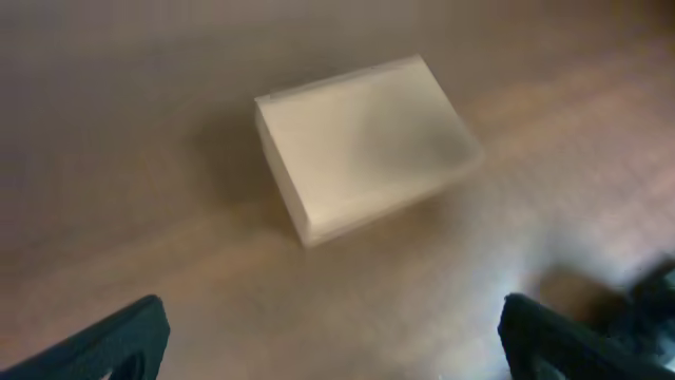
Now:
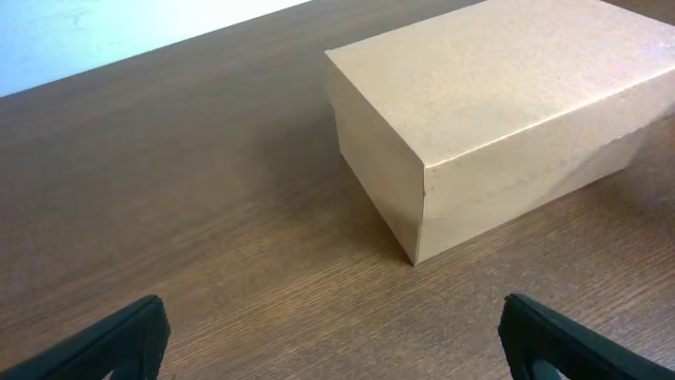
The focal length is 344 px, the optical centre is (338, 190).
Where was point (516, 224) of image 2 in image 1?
[371, 224]
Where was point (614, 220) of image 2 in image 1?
[426, 226]
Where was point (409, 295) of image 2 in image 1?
[300, 268]
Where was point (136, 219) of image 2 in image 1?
[93, 195]
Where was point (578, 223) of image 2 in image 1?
[406, 227]
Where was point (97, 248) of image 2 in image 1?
[62, 219]
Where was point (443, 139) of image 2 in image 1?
[325, 206]
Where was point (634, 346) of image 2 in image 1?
[409, 300]
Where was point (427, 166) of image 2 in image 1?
[313, 223]
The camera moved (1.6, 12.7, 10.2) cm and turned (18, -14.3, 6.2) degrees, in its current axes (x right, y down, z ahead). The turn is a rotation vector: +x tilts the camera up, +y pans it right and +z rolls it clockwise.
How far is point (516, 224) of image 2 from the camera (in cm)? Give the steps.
In image 1: (371, 224)
Lens distortion: small
With the camera's turn undone = (371, 224) rotated by (-18, 14.3, -6.2) degrees = (480, 337)
Parallax in y = 337 - 224 = 113 px
Pixels from centre = 337 - 190 = 147 px
Depth = (focal length × move down - pixels from centre × move ahead) / parallax = (344 × 12.7 - 147 × 10.2) / 113 = (4368.8 - 1499.4) / 113 = 2869.4 / 113 = 25.4 cm
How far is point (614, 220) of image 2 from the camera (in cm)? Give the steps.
In image 1: (426, 226)
Lens distortion: small
With the camera's turn undone = (426, 226) rotated by (-18, 14.3, -6.2) degrees = (551, 337)
Parallax in y = 337 - 220 = 117 px
Pixels from centre = 337 - 190 = 147 px
Depth = (focal length × move down - pixels from centre × move ahead) / parallax = (344 × 12.7 - 147 × 10.2) / 117 = (4368.8 - 1499.4) / 117 = 2869.4 / 117 = 24.5 cm
